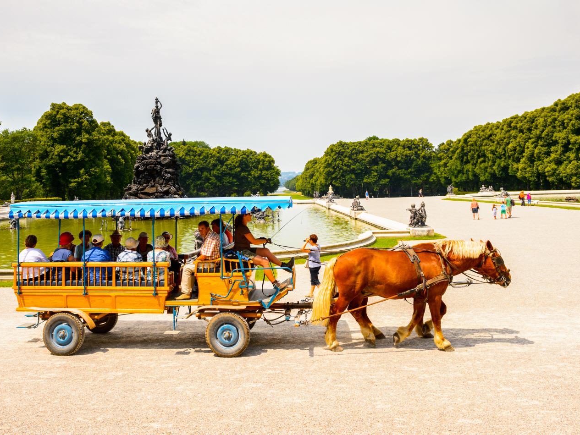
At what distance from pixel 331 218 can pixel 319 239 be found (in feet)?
63.0

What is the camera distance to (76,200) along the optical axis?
8.22 metres

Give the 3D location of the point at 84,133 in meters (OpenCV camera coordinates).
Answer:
(-25.71, -10.53, 59.94)

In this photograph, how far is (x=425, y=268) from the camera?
812 cm

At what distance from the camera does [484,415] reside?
18.0ft

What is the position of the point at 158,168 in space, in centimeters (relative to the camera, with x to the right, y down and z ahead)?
(-1412, -521, 5167)

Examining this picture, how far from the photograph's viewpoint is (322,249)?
18767 mm

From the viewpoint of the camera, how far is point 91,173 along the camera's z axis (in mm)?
60983

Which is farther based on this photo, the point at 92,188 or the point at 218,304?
the point at 92,188

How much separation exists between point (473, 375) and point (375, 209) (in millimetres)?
46315

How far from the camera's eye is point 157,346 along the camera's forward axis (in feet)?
27.7

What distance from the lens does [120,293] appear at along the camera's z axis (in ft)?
26.0

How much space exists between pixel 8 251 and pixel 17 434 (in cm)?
1941

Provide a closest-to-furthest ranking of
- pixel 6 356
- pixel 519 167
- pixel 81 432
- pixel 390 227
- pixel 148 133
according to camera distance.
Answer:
1. pixel 81 432
2. pixel 6 356
3. pixel 390 227
4. pixel 148 133
5. pixel 519 167

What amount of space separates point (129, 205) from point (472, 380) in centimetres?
588

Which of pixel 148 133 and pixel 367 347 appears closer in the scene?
pixel 367 347

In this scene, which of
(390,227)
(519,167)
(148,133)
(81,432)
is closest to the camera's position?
(81,432)

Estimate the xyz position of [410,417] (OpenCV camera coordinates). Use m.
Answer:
(1.35, 2.24, 5.46)

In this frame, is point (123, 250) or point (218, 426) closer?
point (218, 426)

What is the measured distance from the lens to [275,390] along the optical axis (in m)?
6.30

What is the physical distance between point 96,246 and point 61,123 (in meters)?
58.1

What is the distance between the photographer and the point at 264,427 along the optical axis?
5257 mm

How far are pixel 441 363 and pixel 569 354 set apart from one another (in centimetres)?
209
